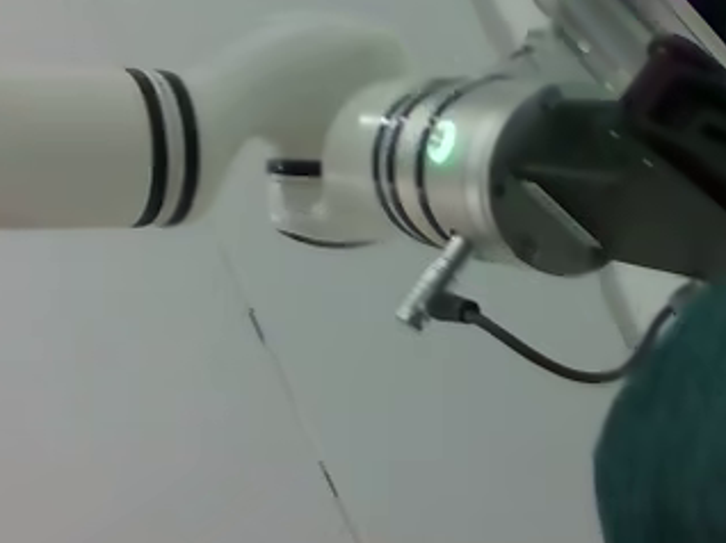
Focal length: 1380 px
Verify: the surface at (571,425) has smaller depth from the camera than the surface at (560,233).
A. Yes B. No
B.
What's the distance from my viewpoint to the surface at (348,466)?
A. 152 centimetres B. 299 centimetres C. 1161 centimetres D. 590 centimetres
A.
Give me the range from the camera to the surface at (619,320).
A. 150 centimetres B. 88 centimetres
A.
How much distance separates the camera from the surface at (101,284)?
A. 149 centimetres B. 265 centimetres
A.
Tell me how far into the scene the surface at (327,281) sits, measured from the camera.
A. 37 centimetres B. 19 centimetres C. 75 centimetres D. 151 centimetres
D.
